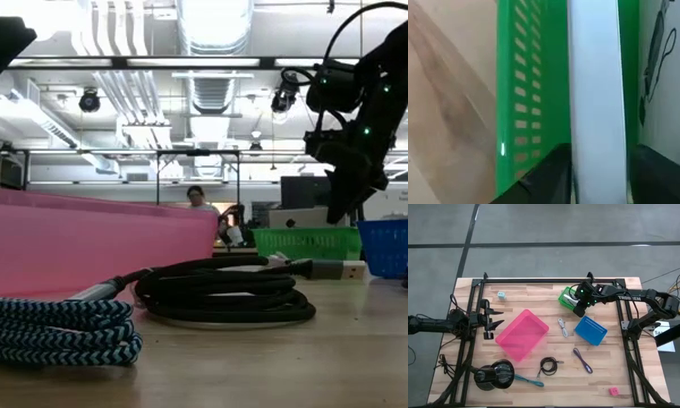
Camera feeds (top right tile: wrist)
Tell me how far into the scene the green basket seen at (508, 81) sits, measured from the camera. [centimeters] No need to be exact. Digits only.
12
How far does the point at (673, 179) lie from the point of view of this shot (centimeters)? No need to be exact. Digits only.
7
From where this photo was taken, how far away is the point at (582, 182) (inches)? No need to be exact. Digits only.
3
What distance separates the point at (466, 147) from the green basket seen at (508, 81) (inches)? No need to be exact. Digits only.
3
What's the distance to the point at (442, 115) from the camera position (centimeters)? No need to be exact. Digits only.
18
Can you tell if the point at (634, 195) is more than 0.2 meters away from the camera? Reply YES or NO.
NO.
